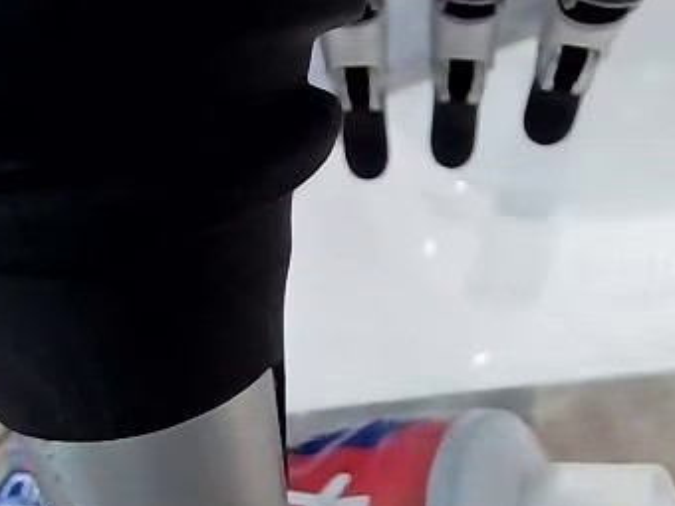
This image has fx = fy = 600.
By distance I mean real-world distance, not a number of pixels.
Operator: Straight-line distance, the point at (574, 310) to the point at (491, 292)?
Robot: 5.3 centimeters
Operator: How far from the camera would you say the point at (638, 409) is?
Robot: 18.0 centimeters
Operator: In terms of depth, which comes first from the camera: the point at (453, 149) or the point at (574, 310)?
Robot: The point at (453, 149)
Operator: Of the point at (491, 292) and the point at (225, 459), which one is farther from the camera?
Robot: The point at (491, 292)
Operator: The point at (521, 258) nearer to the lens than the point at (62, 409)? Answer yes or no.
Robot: No
